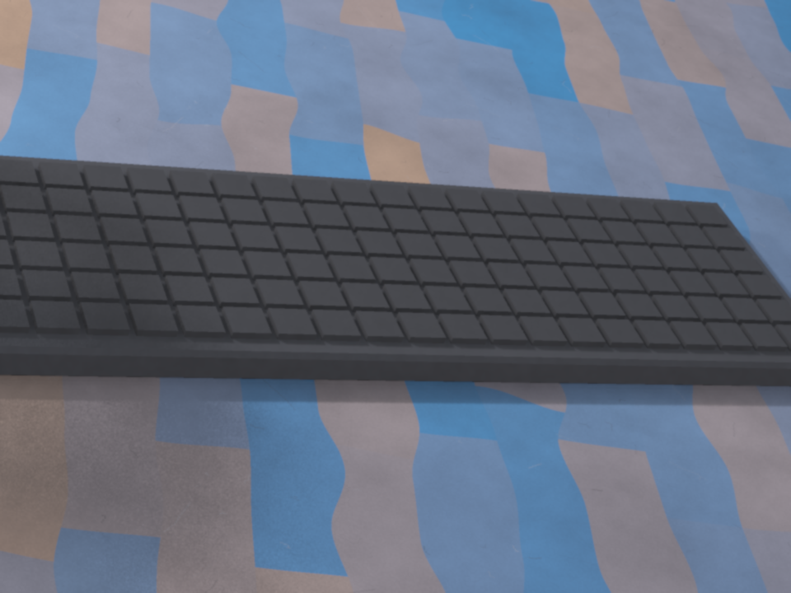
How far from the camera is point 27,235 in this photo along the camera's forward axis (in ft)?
2.277

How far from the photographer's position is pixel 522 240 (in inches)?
31.51

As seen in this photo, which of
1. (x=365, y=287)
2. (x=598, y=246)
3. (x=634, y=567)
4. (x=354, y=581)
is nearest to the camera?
(x=354, y=581)

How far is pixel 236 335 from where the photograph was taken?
26.91 inches

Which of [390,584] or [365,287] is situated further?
[365,287]

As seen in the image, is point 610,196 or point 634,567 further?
point 610,196

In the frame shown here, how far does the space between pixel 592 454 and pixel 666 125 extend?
1.034ft

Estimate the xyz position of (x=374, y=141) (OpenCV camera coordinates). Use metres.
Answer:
(-0.010, -0.076, 0.869)

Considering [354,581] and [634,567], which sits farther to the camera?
[634,567]

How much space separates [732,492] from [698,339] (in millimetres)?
82

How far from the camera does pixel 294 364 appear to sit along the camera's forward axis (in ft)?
2.263

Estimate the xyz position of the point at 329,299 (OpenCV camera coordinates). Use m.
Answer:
(-0.027, 0.001, 0.719)

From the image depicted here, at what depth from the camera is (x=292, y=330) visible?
694 mm

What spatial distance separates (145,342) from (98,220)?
78 millimetres

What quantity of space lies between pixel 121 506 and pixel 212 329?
3.68 inches

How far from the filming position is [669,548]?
0.680m

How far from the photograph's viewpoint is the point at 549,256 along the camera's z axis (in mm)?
796

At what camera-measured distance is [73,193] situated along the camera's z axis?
28.62 inches

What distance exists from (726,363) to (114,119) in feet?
0.981

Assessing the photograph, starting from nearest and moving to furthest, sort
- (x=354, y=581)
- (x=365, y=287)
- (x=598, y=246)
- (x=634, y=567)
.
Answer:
(x=354, y=581), (x=634, y=567), (x=365, y=287), (x=598, y=246)

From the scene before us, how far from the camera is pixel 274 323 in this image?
695mm

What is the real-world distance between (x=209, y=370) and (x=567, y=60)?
15.99 inches

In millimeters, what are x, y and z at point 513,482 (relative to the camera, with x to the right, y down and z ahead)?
(46, 72, 685)
